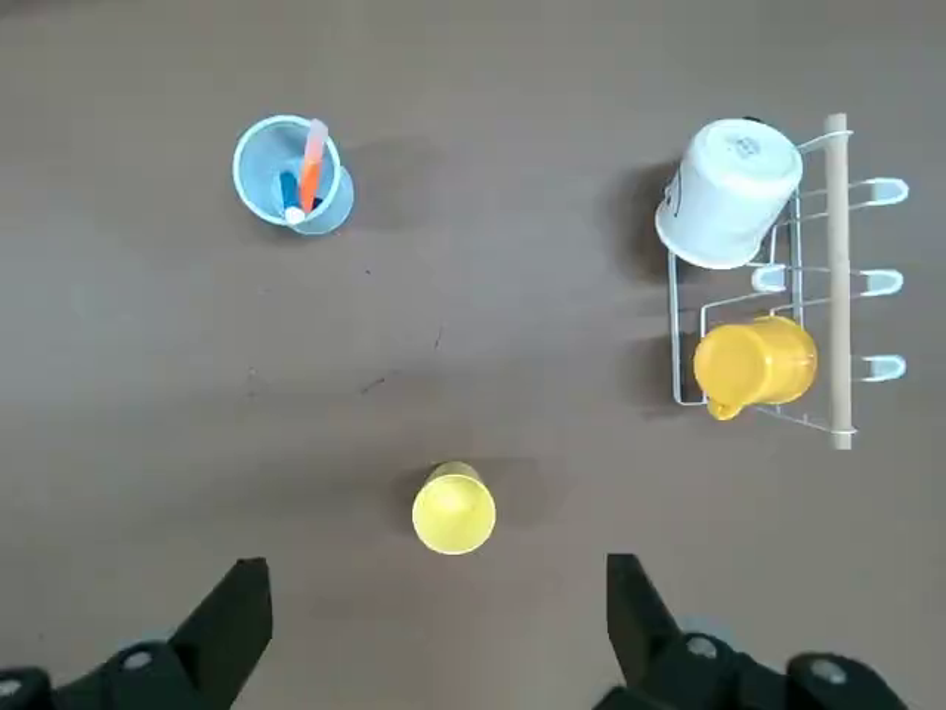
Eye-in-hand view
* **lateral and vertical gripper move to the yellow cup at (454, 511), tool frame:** 1.3 cm to the left; 14.1 cm down
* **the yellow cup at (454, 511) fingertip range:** 41.4 cm
